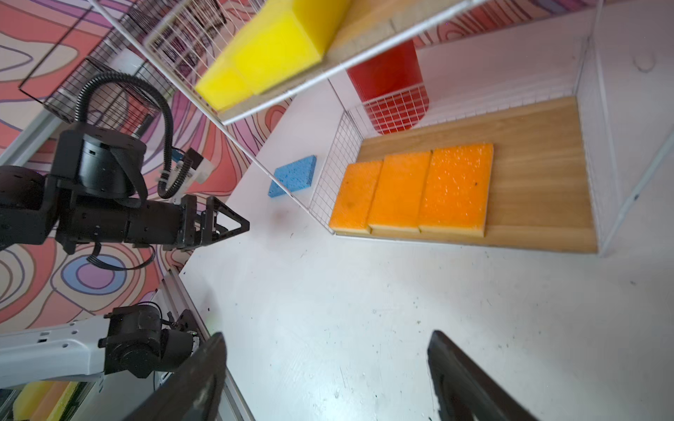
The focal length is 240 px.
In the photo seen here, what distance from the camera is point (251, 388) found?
354 millimetres

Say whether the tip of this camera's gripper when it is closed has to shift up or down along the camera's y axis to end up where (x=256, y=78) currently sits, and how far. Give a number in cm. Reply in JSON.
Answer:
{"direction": "up", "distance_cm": 14.0}

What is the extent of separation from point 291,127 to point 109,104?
1.350ft

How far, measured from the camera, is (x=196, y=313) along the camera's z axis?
1.691 feet

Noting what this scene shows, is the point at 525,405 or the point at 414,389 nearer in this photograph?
the point at 525,405

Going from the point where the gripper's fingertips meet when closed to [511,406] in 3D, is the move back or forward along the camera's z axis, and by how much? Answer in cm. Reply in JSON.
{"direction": "back", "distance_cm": 3.6}

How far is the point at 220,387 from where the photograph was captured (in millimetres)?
89

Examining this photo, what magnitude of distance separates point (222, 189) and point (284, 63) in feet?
2.165

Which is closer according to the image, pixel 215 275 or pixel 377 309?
pixel 377 309

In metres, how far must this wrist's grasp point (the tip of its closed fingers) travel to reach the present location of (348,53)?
0.142

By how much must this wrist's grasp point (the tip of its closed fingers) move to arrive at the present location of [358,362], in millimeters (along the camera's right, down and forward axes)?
(43, 125, 194)

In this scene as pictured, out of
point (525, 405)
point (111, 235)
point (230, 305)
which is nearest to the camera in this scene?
point (525, 405)

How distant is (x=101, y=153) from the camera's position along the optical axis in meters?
0.242

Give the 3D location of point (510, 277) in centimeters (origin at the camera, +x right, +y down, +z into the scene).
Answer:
(19.4, 6.7, 24.6)

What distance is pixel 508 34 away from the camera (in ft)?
1.317

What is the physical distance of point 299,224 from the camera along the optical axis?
1.535 ft

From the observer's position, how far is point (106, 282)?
59.8 cm

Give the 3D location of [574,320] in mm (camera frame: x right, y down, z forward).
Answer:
(221, 91, 207)

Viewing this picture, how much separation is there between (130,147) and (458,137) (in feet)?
1.378

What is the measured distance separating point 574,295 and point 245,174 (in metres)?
0.694

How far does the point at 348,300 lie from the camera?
1.096ft

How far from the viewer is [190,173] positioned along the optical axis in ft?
1.190

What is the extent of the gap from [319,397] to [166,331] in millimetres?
304

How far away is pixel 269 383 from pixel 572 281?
375mm

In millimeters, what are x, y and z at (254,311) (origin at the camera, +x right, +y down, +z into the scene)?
(-124, 171, 423)

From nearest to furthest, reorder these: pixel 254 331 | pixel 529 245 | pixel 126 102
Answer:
pixel 529 245, pixel 254 331, pixel 126 102

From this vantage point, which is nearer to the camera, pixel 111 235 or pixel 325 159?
pixel 111 235
